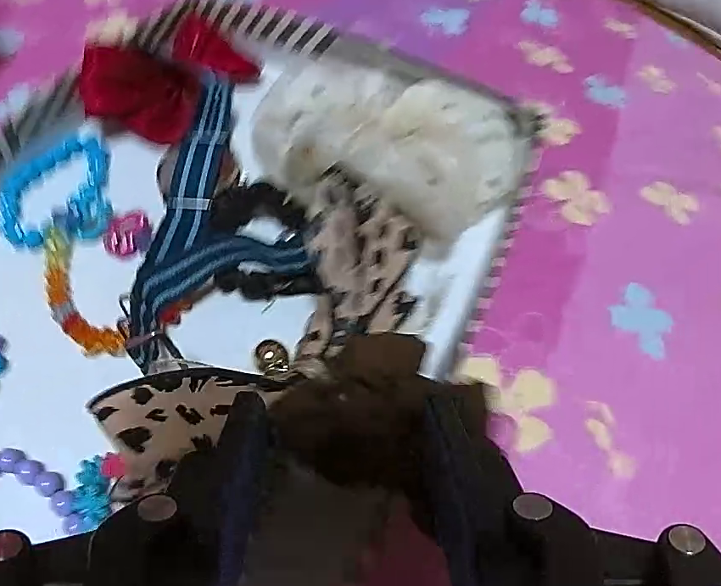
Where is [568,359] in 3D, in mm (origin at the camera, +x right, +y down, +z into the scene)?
(90, 29, 213)

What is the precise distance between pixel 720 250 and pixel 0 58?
1.647ft

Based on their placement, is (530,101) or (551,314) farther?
(530,101)

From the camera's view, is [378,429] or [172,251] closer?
[378,429]

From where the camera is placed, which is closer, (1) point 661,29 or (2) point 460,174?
(2) point 460,174

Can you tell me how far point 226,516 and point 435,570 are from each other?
0.11 meters

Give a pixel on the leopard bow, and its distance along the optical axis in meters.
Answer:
[176,408], 0.129 meters

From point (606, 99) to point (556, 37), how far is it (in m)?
0.09

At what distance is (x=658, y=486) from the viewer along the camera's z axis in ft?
0.61

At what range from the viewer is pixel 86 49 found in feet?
0.73

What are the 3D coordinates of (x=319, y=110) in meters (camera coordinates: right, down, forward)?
(-0.018, -0.084, 0.230)

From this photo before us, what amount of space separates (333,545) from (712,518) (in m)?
0.17

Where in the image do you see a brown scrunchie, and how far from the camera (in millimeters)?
(358, 421), 117 millimeters

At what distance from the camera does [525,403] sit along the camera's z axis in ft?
0.65

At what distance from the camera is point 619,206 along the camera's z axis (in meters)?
0.27

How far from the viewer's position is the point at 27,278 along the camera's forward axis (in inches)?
7.60

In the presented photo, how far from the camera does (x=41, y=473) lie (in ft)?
0.50

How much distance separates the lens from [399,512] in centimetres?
17.0

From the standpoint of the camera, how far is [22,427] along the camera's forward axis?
160 mm
